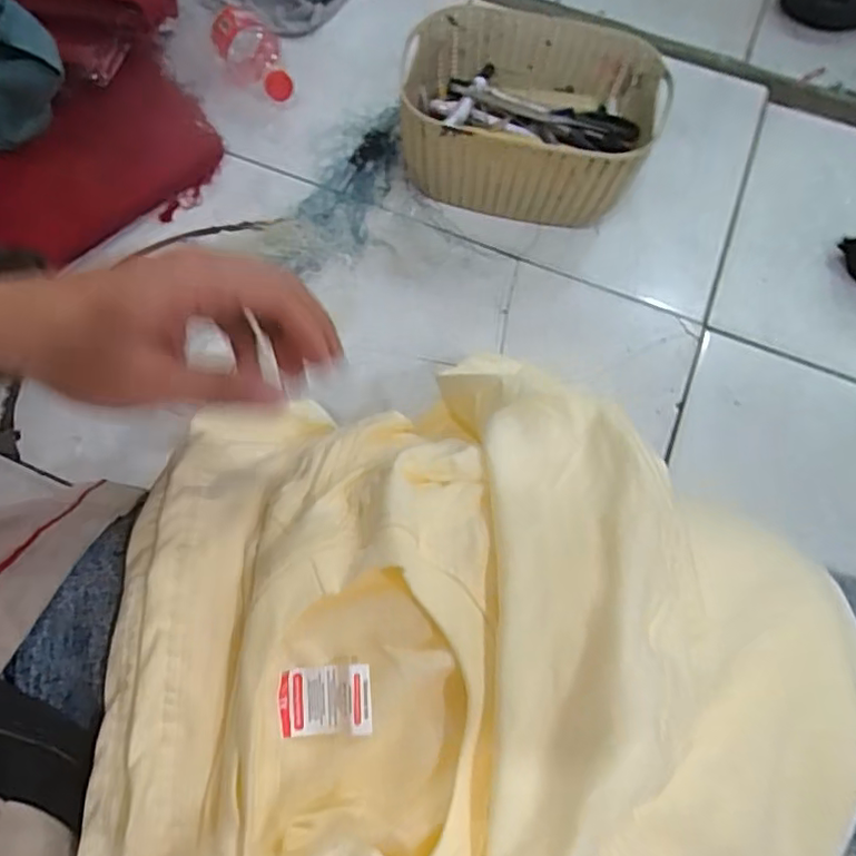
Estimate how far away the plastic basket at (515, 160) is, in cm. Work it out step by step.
Edge pixels: (398, 115), (666, 115)
True span: about 28.4 cm
Apparent span = 666 - 398 = 268 px
Focal length: about 650 px
Distance from the camera = focal length * true span / apparent span = 650 * 28.4 / 268 = 68.9 cm
